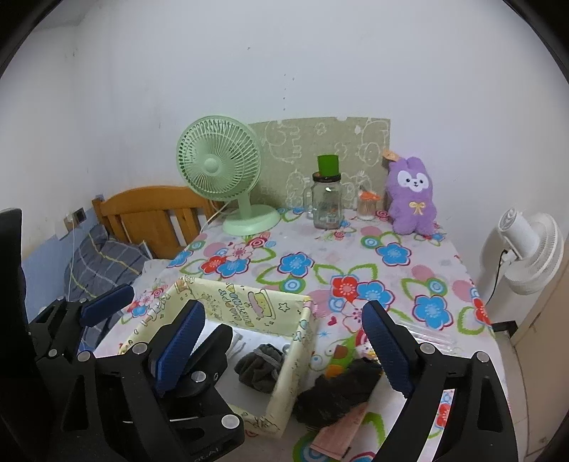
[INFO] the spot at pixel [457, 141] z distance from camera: 17 in.
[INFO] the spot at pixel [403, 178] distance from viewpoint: 19 in.
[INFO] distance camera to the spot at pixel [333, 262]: 18 in.
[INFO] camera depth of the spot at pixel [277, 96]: 21 in.
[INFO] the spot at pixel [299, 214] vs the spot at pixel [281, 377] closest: The spot at pixel [281, 377].
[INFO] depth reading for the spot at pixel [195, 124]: 16 in.
